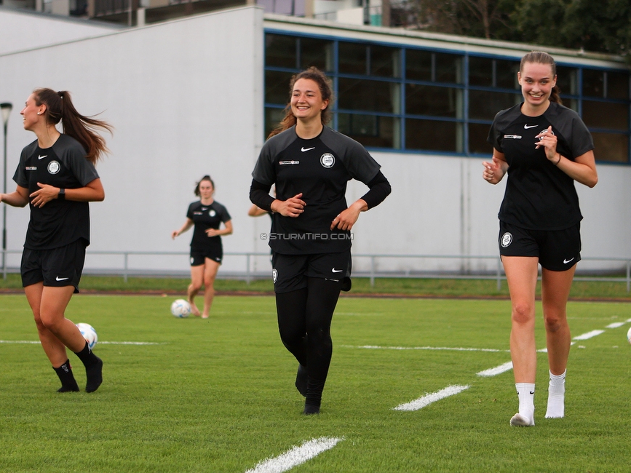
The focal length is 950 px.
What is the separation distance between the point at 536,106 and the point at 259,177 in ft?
5.95

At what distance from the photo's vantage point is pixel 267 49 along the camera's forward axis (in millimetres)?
29567

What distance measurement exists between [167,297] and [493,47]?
55.5 ft

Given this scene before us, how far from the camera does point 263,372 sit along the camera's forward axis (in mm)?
8395

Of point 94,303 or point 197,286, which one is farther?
point 94,303

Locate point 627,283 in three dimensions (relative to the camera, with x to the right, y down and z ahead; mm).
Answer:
(7884, 1185, 24080)

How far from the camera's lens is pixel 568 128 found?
5.79 meters

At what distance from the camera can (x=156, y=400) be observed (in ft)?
21.9

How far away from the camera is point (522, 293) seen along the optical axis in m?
5.74

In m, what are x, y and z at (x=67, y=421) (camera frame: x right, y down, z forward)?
(-1.51, 1.13, 5.79)

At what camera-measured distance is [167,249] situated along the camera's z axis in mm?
30681

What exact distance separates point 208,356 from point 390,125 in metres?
23.0

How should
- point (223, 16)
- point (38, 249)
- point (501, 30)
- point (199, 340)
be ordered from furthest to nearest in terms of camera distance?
1. point (501, 30)
2. point (223, 16)
3. point (199, 340)
4. point (38, 249)

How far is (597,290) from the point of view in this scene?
976 inches

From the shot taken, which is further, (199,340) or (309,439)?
(199,340)

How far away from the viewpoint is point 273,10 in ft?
127

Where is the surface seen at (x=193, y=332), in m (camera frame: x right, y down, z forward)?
(-1.62, 1.27, 12.59)

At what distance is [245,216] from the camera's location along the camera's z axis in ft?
97.0

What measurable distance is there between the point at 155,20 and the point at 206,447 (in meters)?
47.3

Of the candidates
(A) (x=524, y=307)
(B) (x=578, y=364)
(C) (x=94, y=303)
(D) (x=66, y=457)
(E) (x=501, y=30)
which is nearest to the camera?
(D) (x=66, y=457)

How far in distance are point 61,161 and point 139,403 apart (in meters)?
1.88

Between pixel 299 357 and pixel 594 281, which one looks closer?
pixel 299 357

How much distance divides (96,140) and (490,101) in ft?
91.0
